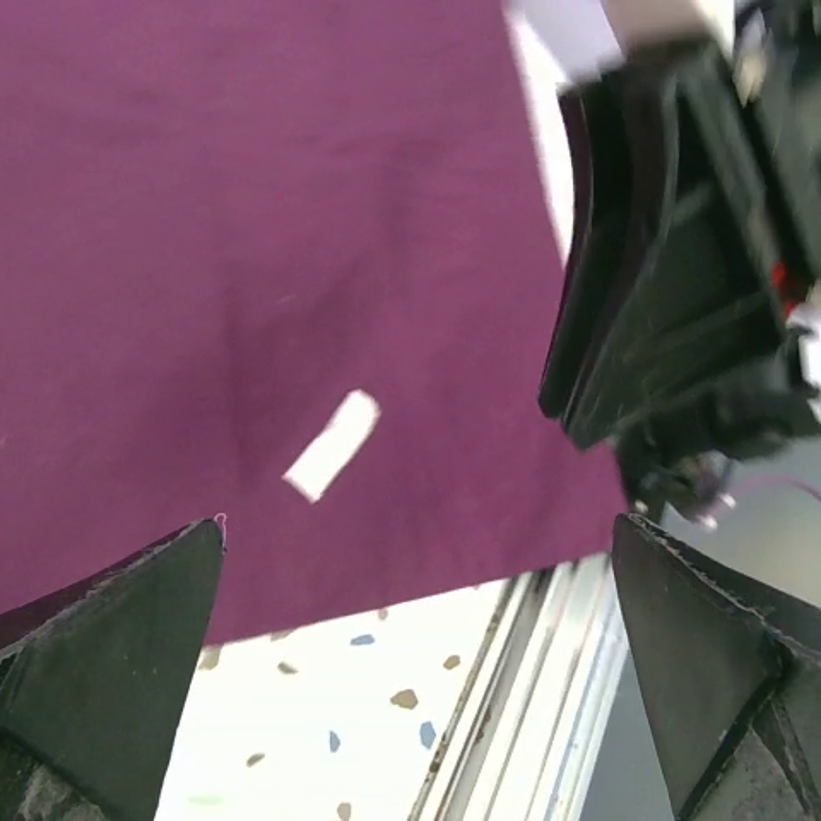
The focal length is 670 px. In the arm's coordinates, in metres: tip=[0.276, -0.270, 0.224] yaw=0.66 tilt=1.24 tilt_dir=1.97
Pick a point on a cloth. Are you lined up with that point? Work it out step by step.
Cloth: at (190, 221)
Where the gripper would land if lowered vertically: (160, 580)
Error right in the image ≈ -0.009 m (as if seen from straight overhead; perspective puts the point's pixel right of the landing spot)
Error up in the image ≈ 0.191 m
Image right, in the arm's axes = (cos(yaw), sin(yaw)) = (cos(0.66), sin(0.66)) = (0.790, 0.613)
Image up, in the arm's axes = (-sin(yaw), cos(yaw)) = (-0.613, 0.790)
Move = error right · image right + error up · image up = -0.009 · (0.790, 0.613) + 0.191 · (-0.613, 0.790) = (-0.124, 0.145) m
New position = tip + move = (0.276, -0.270) + (-0.124, 0.145) = (0.152, -0.125) m
Length of the move = √((-0.124)² + 0.145²) = 0.191 m
Lined up (within 0.02 m)? 0.191 ≥ 0.02, so no
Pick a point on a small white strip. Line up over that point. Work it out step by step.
Small white strip: at (349, 428)
Where the gripper would land if lowered vertically: (160, 580)
Error right in the image ≈ 0.096 m
Error up in the image ≈ 0.093 m
Image right, in the arm's axes = (cos(yaw), sin(yaw)) = (cos(0.66), sin(0.66)) = (0.790, 0.613)
Image up, in the arm's axes = (-sin(yaw), cos(yaw)) = (-0.613, 0.790)
Move = error right · image right + error up · image up = 0.096 · (0.790, 0.613) + 0.093 · (-0.613, 0.790) = (0.019, 0.132) m
New position = tip + move = (0.276, -0.270) + (0.019, 0.132) = (0.295, -0.138) m
Length of the move = √(0.019² + 0.132²) = 0.133 m
Lined up already (within 0.02 m)? 0.133 ≥ 0.02, so no
